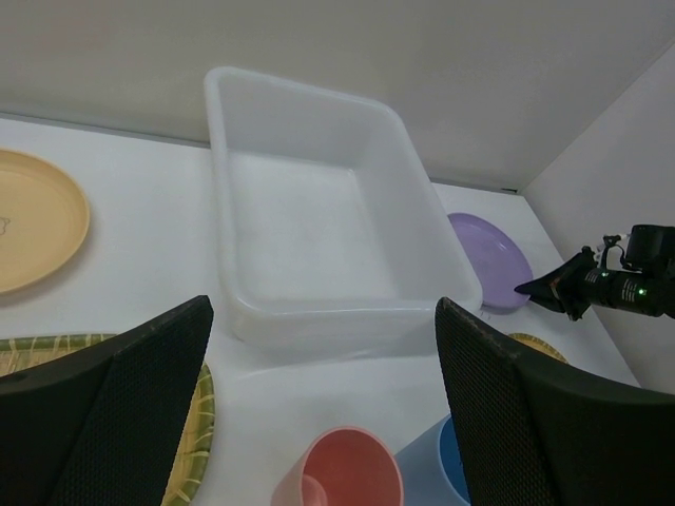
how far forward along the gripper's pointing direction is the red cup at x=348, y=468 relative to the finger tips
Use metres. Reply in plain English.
Depth-wise, along the approach, the red cup at x=348, y=468 lies in front of the fingers by 0.006 m.
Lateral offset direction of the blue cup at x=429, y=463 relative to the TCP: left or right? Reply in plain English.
To center on the blue cup at x=429, y=463, the arm must translate right.
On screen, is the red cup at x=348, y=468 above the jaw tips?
No.
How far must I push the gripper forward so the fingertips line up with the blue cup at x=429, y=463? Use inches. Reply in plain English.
For the fingertips to be even with the blue cup at x=429, y=463, the arm must advance 0.3 in.
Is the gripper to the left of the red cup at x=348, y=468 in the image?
yes
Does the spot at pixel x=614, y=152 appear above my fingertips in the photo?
Yes.
